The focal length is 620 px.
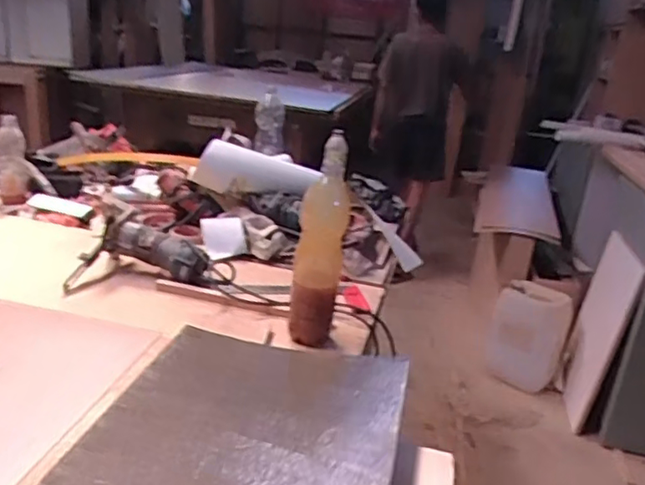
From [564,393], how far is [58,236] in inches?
83.22

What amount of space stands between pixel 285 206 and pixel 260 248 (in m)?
0.118

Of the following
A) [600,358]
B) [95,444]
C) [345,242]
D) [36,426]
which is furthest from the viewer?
[600,358]

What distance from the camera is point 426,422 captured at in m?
2.259

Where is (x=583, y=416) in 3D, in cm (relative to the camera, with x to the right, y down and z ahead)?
(105.2, 70.2, 249.2)

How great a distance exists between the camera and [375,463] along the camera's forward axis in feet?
2.216

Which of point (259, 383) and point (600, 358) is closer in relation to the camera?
point (259, 383)

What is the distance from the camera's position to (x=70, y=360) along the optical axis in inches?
32.24

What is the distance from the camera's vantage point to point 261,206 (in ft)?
5.144

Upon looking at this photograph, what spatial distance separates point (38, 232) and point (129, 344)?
84.6cm

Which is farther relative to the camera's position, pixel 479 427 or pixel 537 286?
pixel 537 286

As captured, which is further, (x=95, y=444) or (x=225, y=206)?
(x=225, y=206)

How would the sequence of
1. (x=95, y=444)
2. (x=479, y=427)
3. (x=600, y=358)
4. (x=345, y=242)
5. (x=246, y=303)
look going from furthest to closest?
(x=600, y=358) > (x=479, y=427) > (x=345, y=242) > (x=246, y=303) > (x=95, y=444)

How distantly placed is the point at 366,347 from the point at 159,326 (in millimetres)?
399

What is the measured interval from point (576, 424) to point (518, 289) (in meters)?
0.615

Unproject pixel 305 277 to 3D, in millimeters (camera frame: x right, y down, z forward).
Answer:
(-30, 62, 1100)

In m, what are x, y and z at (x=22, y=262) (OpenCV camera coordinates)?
(-0.725, 0.048, 1.497)

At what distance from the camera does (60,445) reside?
69.7 centimetres

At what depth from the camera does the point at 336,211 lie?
1.079m

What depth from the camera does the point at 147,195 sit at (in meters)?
1.697

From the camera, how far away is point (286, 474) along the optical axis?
0.667m

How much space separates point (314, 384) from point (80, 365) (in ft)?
1.018

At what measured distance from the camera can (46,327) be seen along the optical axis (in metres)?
0.862
